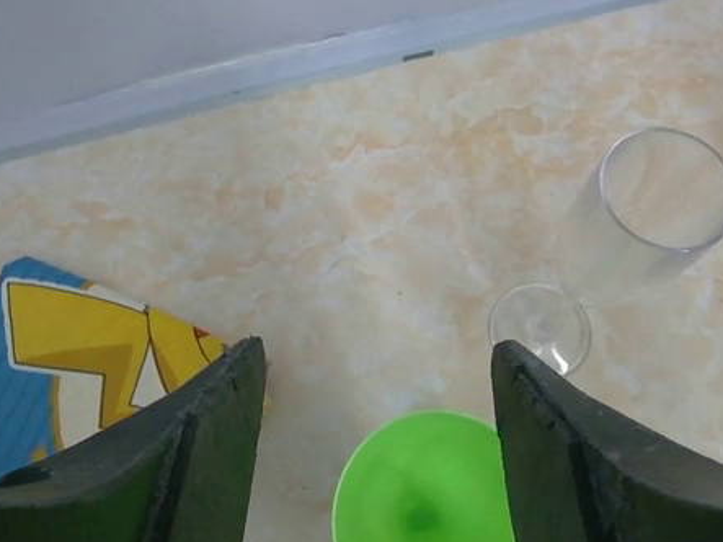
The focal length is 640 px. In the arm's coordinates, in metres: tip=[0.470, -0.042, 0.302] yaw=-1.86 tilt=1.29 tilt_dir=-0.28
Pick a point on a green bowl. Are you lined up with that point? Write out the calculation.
Green bowl: at (420, 515)
Where the gripper would land if lowered vertically: (391, 440)
Offset right in the picture ≈ 0.012 m
Offset up in the picture ≈ -0.026 m
Picture right, in the arm's axes = (cos(yaw), sin(yaw)) = (cos(-1.86), sin(-1.86)) = (-0.285, -0.958)
Picture up, in the arm's axes = (-sin(yaw), cos(yaw)) = (0.958, -0.285)
Move = offset right * picture right + offset up * picture up = 0.012 * (-0.285, -0.958) + (-0.026) * (0.958, -0.285) = (-0.028, -0.004) m
Goal = tip + move = (0.470, -0.042) + (-0.028, -0.004) = (0.442, -0.046) m
Distance to move = sqrt((-0.028)^2 + (-0.004)^2) = 0.028 m
Lined up (within 0.02 m)? 0.028 >= 0.02, so no
